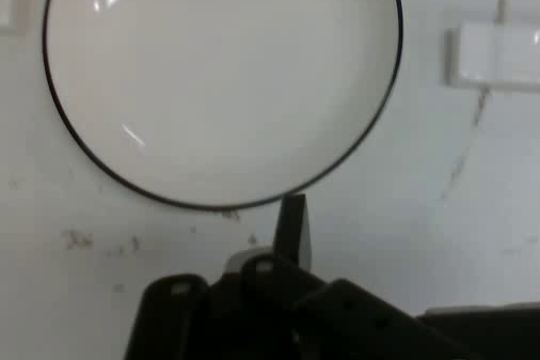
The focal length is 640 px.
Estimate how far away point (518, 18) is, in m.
0.392
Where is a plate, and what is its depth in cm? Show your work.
Position in the image: (219, 34)
Edges: (44, 42), (401, 42)
Size in the image = 401 - 44 = 357 px
Real size ≈ 20.4 cm
Depth = focal length · real size / size in the image = 640 · 20.4 / 357 = 36.6 cm
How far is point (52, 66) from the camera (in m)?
0.368
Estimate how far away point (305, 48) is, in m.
0.384
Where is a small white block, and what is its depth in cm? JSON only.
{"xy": [523, 58], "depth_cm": 37.4}
